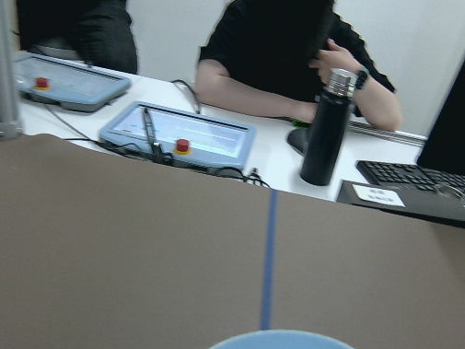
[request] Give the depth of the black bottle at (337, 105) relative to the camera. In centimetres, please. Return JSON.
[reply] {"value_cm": 79.4}
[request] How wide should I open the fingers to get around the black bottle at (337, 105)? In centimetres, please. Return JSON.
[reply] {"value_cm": 6.4}
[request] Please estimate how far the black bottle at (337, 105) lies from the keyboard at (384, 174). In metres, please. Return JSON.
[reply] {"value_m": 0.237}
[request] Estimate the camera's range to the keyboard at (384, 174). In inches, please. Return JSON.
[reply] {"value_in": 37.1}
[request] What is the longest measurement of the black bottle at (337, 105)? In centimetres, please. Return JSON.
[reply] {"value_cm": 23.0}
